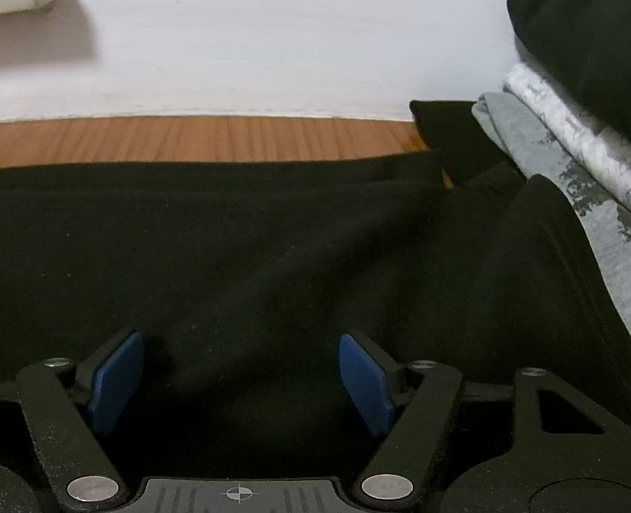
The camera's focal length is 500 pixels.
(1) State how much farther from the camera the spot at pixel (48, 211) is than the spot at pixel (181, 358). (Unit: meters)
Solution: 0.059
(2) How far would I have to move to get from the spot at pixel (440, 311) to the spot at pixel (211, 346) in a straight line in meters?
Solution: 0.071
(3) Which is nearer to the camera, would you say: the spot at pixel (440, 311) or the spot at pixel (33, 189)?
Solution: spot at pixel (440, 311)
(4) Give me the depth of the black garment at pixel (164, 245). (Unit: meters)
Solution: 0.171
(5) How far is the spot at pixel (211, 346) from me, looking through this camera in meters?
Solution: 0.139
